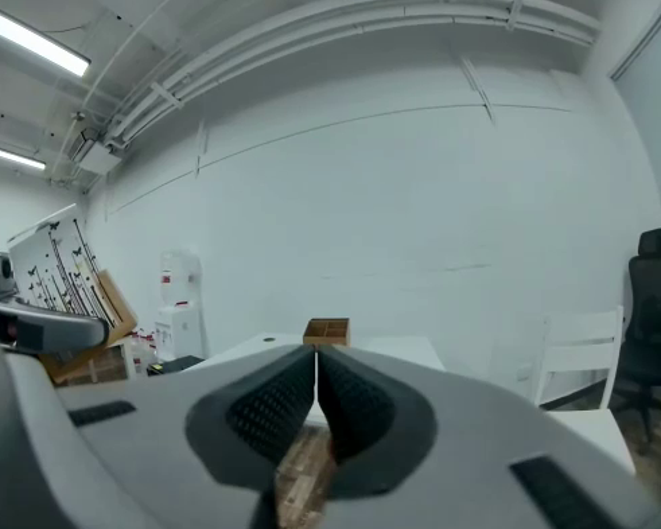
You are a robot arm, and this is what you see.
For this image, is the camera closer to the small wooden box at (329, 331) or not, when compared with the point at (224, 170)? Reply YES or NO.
YES.

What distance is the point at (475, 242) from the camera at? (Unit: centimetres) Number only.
108.6

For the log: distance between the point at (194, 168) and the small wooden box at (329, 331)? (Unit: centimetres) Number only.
199.4

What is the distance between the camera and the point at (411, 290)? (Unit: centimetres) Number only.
117.1

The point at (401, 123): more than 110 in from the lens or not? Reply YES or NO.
NO.

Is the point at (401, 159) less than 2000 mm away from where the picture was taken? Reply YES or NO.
YES.

